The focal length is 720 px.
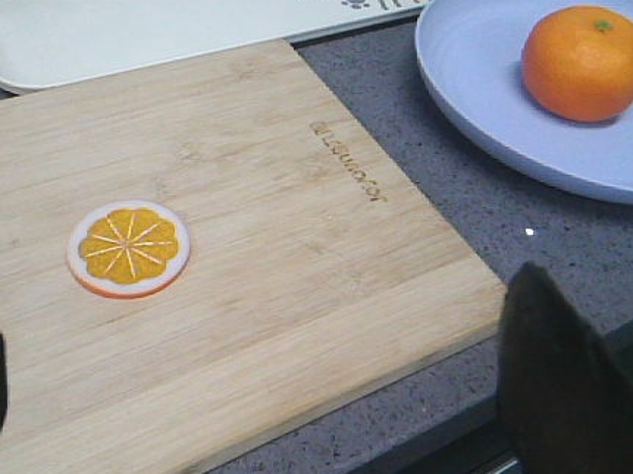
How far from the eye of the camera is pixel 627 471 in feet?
0.260

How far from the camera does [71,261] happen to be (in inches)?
12.86

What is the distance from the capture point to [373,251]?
0.361 metres

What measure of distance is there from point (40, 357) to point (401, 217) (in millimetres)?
188

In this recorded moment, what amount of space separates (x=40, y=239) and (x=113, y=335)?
65 mm

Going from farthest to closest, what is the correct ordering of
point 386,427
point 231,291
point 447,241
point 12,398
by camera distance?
point 447,241 > point 231,291 > point 386,427 > point 12,398

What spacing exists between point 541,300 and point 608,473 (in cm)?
2.3

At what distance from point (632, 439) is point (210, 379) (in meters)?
0.240

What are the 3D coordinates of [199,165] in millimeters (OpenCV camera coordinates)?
(-64, -39, 385)

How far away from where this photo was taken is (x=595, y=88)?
1.412 feet

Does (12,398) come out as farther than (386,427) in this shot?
No

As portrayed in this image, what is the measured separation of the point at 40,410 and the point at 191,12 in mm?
314

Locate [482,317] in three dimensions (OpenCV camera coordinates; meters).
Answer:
(0.076, 0.037, 0.343)

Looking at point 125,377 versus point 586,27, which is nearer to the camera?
point 125,377

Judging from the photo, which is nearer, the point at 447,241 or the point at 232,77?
the point at 447,241

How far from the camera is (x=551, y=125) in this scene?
0.454 meters

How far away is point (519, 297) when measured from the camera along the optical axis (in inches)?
4.04

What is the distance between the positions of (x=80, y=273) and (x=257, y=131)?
0.137 meters

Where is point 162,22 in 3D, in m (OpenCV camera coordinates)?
(-0.107, -0.149, 0.487)

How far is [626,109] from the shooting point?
1.491 feet

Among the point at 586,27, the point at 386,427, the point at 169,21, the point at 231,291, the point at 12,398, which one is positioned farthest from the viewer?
the point at 169,21

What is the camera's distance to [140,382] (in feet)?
0.975

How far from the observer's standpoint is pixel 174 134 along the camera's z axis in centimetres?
39.8
